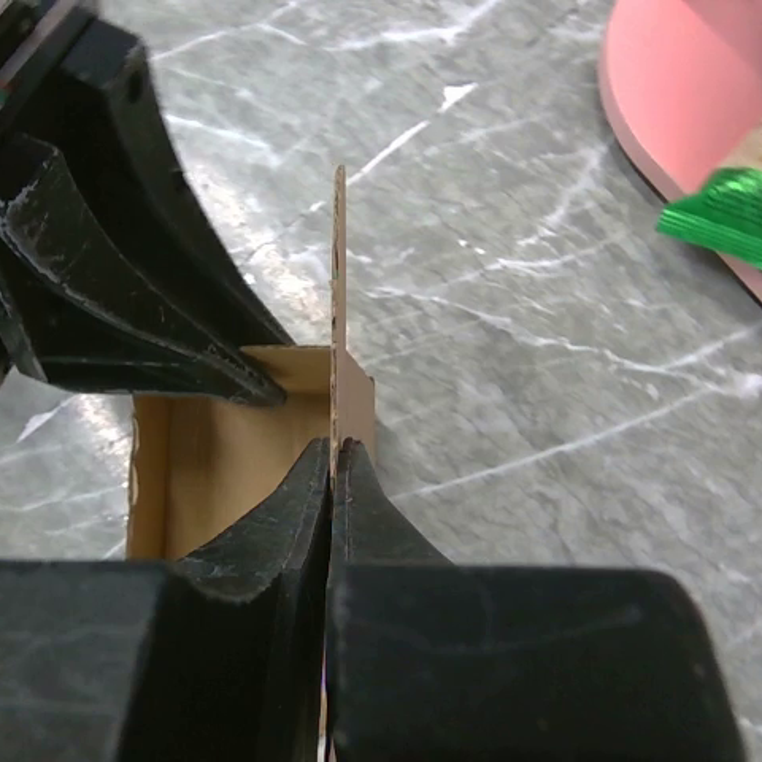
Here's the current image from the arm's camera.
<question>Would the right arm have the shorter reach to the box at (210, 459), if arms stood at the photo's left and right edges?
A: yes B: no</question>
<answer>B</answer>
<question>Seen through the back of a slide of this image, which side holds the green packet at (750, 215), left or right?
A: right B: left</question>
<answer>B</answer>
